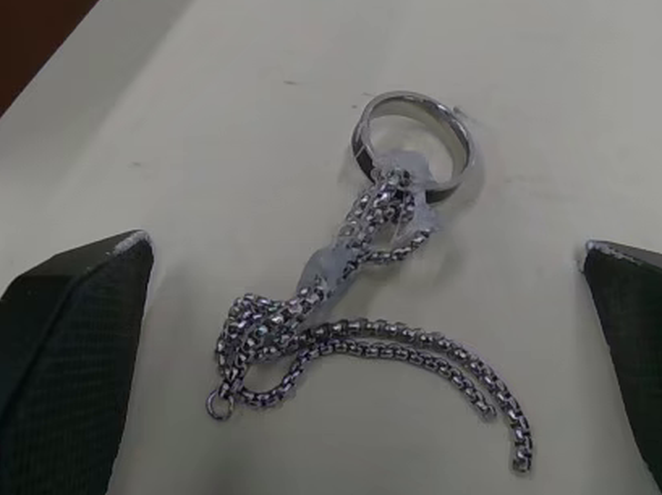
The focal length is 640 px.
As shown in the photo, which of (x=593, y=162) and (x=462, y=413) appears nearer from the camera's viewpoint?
(x=462, y=413)

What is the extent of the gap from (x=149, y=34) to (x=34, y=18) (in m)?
0.02

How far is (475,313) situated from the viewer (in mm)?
99

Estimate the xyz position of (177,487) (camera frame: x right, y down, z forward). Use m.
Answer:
(-0.021, 0.032, 0.087)

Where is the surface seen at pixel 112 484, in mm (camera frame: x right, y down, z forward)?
(-30, 32, 88)

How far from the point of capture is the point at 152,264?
0.11m

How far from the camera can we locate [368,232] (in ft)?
0.34

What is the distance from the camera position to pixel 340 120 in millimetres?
120

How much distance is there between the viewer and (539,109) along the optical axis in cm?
12.0

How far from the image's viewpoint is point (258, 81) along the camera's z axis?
127 millimetres

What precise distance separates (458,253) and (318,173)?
29mm

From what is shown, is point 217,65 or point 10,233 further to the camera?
point 217,65

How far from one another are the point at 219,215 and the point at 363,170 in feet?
0.09

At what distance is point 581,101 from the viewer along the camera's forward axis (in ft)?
0.40

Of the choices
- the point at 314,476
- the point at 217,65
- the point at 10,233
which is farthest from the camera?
the point at 217,65

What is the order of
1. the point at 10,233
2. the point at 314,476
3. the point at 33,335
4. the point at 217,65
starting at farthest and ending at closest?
the point at 217,65 > the point at 10,233 > the point at 314,476 > the point at 33,335

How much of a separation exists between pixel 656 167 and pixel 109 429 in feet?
0.32

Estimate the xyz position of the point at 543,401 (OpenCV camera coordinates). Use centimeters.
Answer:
(3.0, 2.2, 9.2)

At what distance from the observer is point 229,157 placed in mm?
117

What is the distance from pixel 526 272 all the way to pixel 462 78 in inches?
1.72

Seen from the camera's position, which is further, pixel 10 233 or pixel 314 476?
pixel 10 233

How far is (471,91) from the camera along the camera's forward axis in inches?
4.81

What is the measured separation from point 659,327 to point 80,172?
0.323ft
